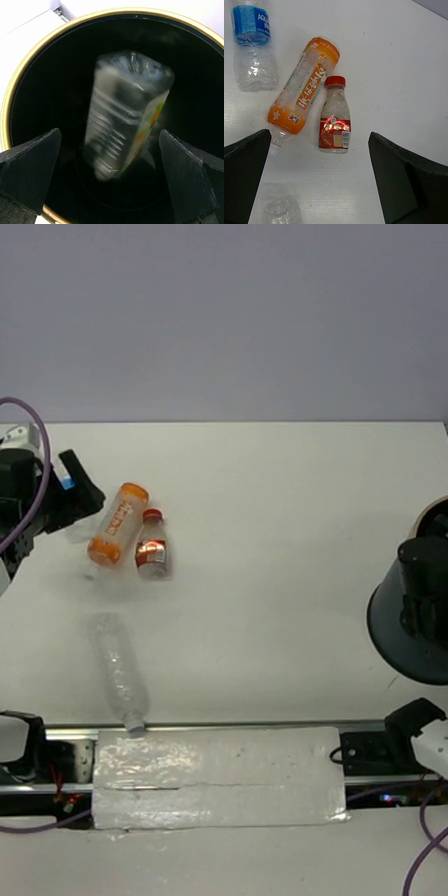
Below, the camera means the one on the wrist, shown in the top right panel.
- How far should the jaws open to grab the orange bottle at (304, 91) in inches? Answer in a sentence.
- It measures about 2.1in.
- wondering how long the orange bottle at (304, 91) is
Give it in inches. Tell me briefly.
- Roughly 7.8in at its longest.
